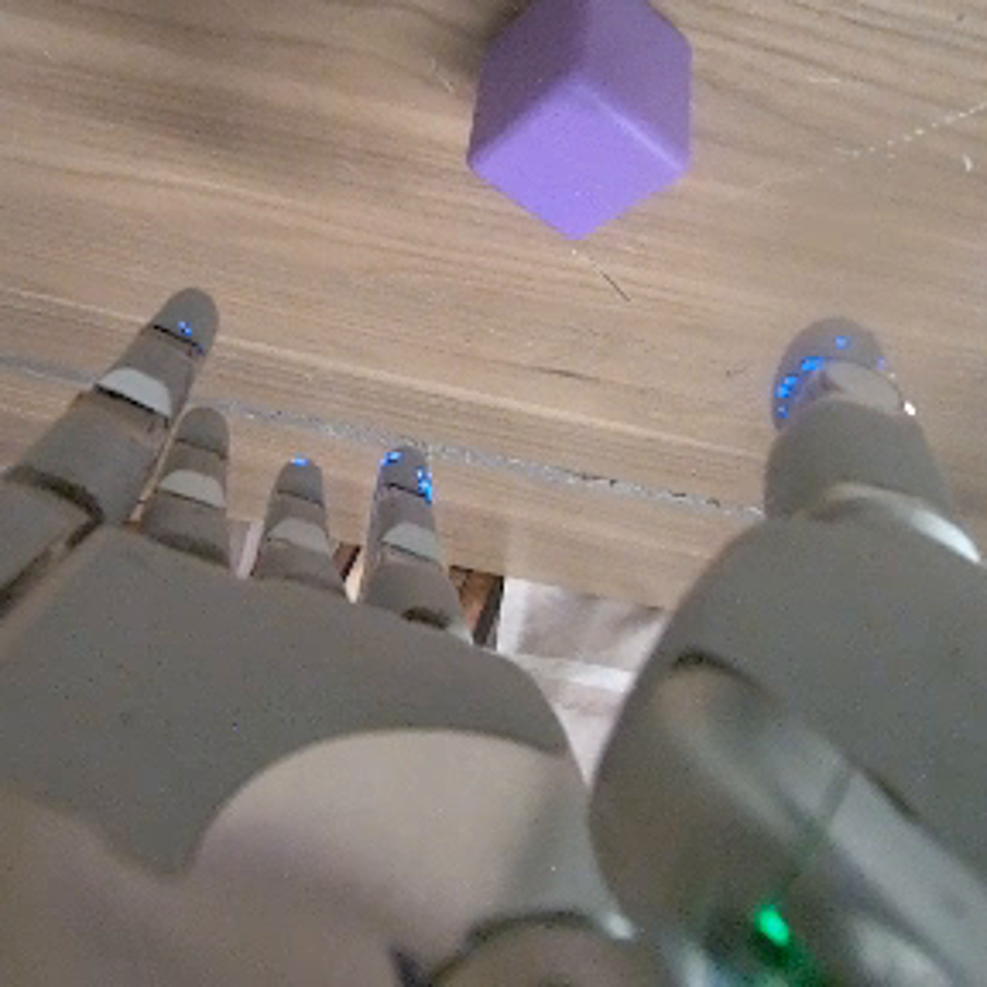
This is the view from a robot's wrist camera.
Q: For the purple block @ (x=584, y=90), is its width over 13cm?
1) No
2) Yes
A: 1
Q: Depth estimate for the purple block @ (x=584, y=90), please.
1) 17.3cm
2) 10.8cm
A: 1
